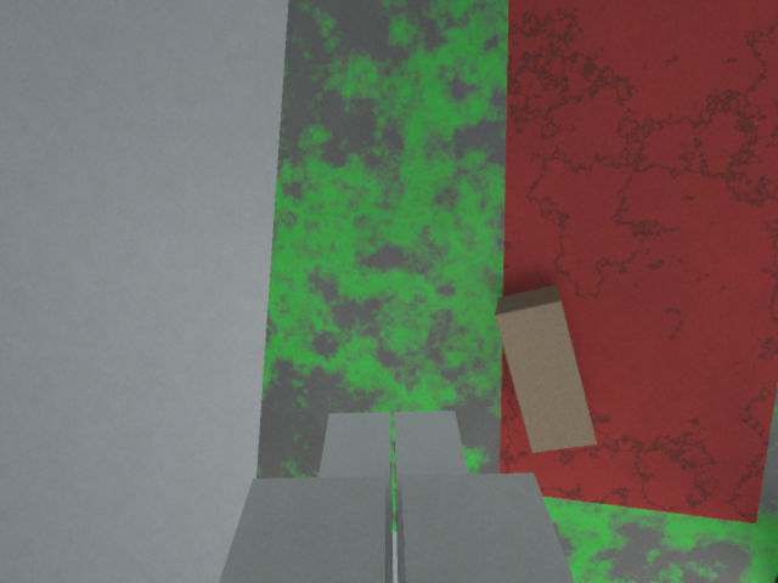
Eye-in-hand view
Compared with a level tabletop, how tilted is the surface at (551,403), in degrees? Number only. 0
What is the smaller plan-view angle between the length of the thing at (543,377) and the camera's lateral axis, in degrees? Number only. 73
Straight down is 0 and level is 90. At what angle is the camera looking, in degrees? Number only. 20
